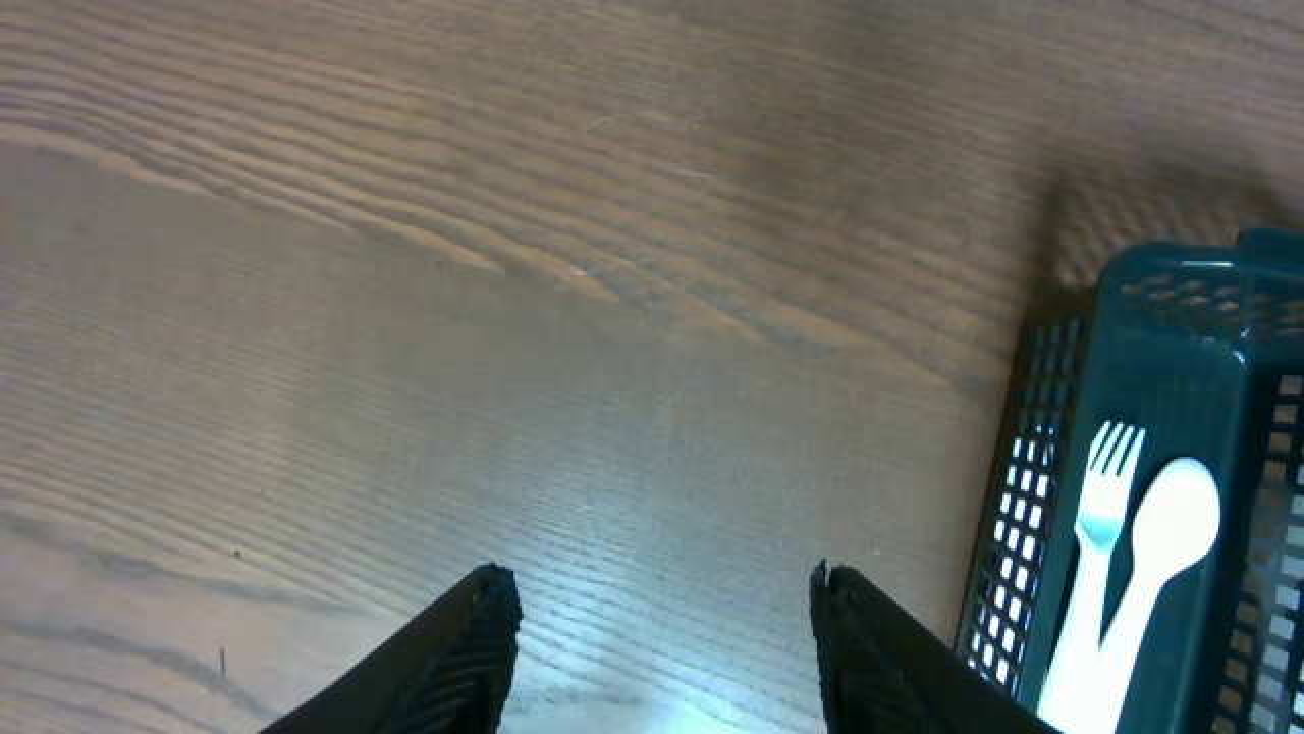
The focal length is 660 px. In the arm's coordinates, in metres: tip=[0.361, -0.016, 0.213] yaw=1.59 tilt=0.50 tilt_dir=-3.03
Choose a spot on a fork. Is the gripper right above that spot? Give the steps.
Fork: at (1111, 457)
Where the gripper would land: (677, 457)
Offset right in the picture ≈ 0.199 m
Offset up in the picture ≈ 0.003 m
Picture right, in the arm's axes = (cos(yaw), sin(yaw)) = (cos(1.59), sin(1.59)) = (-0.019, 1.000)
Picture up, in the arm's axes = (-sin(yaw), cos(yaw)) = (-1.000, -0.019)
Move = offset right × picture right + offset up × picture up = 0.199 × (-0.019, 1.000) + 0.003 × (-1.000, -0.019) = (-0.007, 0.199) m
Target = tip + move = (0.361, -0.016) + (-0.007, 0.199) = (0.354, 0.183) m
Distance to move = √((-0.007)² + 0.199²) = 0.199 m
Lined up (within 0.02 m)? 0.199 ≥ 0.02, so no
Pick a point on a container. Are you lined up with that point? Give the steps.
Container: at (1162, 349)
Where the gripper would land: (677, 457)
Offset right in the picture ≈ 0.222 m
Offset up in the picture ≈ 0.053 m
Picture right, in the arm's axes = (cos(yaw), sin(yaw)) = (cos(1.59), sin(1.59)) = (-0.019, 1.000)
Picture up, in the arm's axes = (-sin(yaw), cos(yaw)) = (-1.000, -0.019)
Move = offset right × picture right + offset up × picture up = 0.222 × (-0.019, 1.000) + 0.053 × (-1.000, -0.019) = (-0.057, 0.221) m
Target = tip + move = (0.361, -0.016) + (-0.057, 0.221) = (0.304, 0.205) m
Distance to move = √((-0.057)² + 0.221²) = 0.228 m
Lined up (within 0.02 m)? 0.228 ≥ 0.02, so no
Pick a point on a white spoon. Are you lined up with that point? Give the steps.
White spoon: at (1178, 512)
Where the gripper would land: (677, 457)
Offset right in the picture ≈ 0.227 m
Offset up in the picture ≈ -0.021 m
Picture right, in the arm's axes = (cos(yaw), sin(yaw)) = (cos(1.59), sin(1.59)) = (-0.019, 1.000)
Picture up, in the arm's axes = (-sin(yaw), cos(yaw)) = (-1.000, -0.019)
Move = offset right × picture right + offset up × picture up = 0.227 × (-0.019, 1.000) + (-0.021) × (-1.000, -0.019) = (0.017, 0.227) m
Target = tip + move = (0.361, -0.016) + (0.017, 0.227) = (0.378, 0.211) m
Distance to move = √(0.017² + 0.227²) = 0.228 m
Lined up (within 0.02 m)? 0.228 ≥ 0.02, so no
